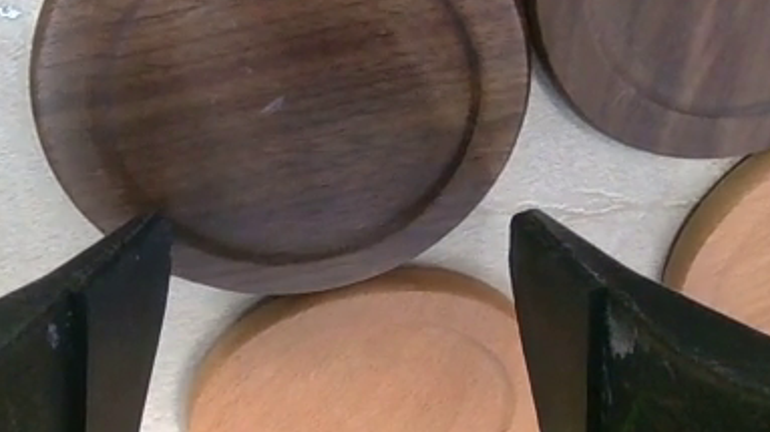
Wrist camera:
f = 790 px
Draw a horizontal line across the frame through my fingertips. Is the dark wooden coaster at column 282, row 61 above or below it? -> above
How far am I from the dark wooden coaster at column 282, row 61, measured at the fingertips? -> around 3.3 centimeters
